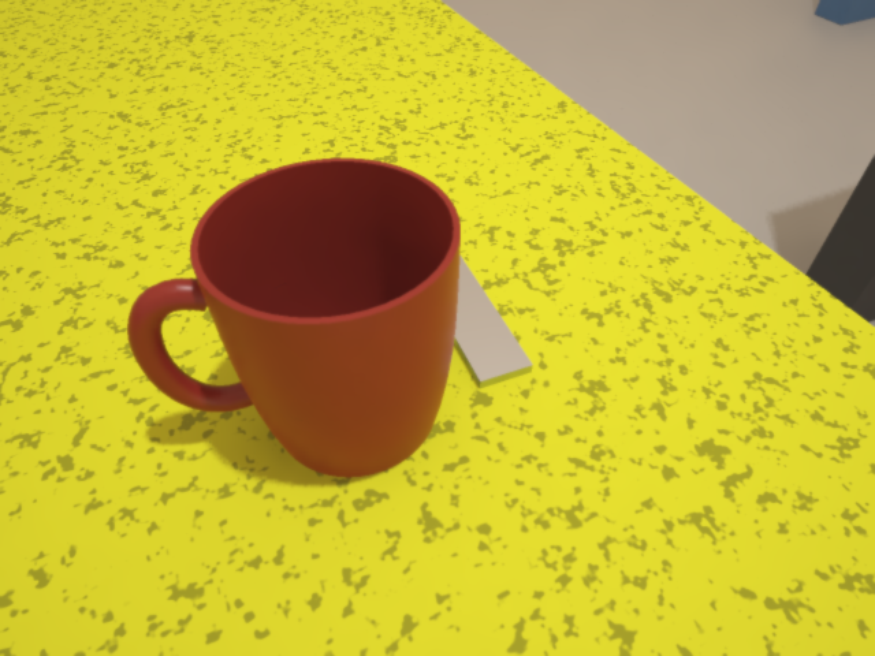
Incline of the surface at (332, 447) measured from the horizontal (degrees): 83
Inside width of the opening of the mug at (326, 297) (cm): 8
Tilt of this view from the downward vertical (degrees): 44
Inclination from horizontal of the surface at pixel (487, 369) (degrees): 0
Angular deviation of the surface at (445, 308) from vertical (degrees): 1
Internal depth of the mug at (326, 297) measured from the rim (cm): 9
